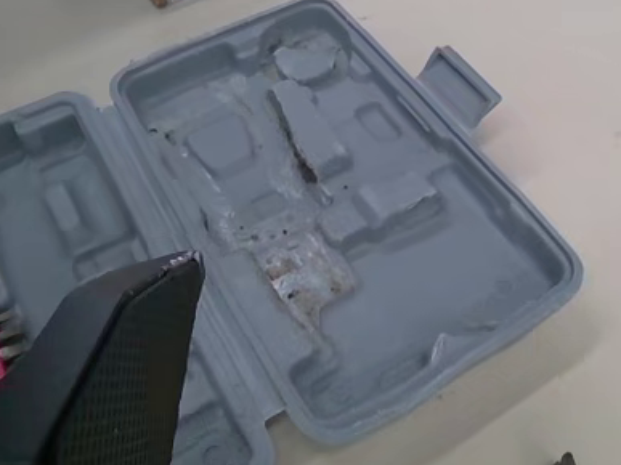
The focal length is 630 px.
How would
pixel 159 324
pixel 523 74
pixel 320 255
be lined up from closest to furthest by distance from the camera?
pixel 159 324, pixel 320 255, pixel 523 74

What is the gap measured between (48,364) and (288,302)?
17.6cm

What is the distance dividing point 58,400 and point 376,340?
0.176m

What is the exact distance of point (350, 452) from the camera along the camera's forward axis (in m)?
0.218

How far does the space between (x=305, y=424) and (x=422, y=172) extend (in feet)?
0.386

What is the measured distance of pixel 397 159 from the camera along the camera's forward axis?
0.273 meters

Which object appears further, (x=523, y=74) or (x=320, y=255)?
(x=523, y=74)

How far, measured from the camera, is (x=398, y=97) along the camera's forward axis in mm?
287

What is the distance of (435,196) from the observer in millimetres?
257

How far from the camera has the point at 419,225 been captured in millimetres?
257

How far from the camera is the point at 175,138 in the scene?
11.60 inches

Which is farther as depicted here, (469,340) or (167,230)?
(167,230)

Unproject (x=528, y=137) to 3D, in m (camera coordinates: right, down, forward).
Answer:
(0.103, -0.045, 0.290)

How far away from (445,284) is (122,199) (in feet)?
0.444

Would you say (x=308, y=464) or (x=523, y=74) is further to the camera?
(x=523, y=74)

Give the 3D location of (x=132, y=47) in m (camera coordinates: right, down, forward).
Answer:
(-0.095, -0.099, 0.343)

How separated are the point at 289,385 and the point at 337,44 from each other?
177 millimetres

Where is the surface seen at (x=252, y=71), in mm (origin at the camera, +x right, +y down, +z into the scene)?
(-28, -80, 314)

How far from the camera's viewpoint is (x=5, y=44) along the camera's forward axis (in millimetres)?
349

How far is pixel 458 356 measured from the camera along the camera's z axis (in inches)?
8.33

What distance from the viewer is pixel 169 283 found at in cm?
9.0

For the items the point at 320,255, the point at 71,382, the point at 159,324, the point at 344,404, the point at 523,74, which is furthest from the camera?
the point at 523,74

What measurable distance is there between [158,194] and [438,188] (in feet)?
0.385
